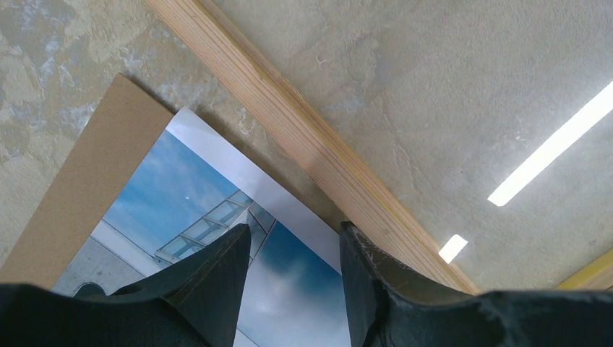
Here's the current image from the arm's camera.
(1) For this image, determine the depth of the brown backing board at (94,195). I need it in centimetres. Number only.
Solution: 16.2
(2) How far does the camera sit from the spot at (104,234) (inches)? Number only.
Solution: 6.4
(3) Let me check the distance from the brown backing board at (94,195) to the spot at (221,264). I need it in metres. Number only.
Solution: 0.111
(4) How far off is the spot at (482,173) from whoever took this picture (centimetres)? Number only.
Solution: 14.3
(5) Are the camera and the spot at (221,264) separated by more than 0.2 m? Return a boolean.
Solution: false
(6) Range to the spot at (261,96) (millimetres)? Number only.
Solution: 139
